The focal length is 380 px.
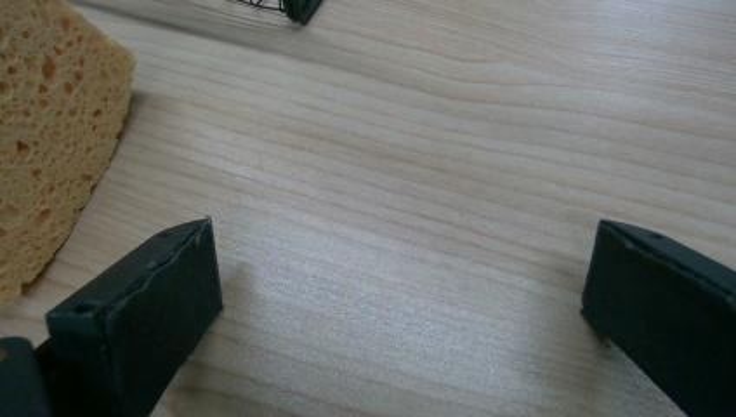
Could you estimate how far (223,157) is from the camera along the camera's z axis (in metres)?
0.117

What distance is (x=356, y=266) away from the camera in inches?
4.00

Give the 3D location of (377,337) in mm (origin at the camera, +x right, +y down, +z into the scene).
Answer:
(3, 32, 93)

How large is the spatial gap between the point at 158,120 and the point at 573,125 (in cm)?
13.5

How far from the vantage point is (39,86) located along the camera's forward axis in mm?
88

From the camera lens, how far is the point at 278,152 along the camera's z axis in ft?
0.387

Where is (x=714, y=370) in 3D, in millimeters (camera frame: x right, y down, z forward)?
(54, 25, 58)

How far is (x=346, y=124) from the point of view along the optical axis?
0.122 metres

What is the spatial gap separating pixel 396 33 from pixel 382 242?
0.273 feet

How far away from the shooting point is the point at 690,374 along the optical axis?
2.45 inches

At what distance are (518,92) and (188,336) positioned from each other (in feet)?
0.394

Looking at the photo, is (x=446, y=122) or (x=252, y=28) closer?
(x=446, y=122)

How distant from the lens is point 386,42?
139 mm

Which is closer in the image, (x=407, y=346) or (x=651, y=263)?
(x=651, y=263)

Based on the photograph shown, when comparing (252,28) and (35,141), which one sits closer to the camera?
(35,141)

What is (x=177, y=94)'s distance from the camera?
0.423 feet

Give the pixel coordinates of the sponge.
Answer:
(49,113)

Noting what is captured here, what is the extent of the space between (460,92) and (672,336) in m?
0.090
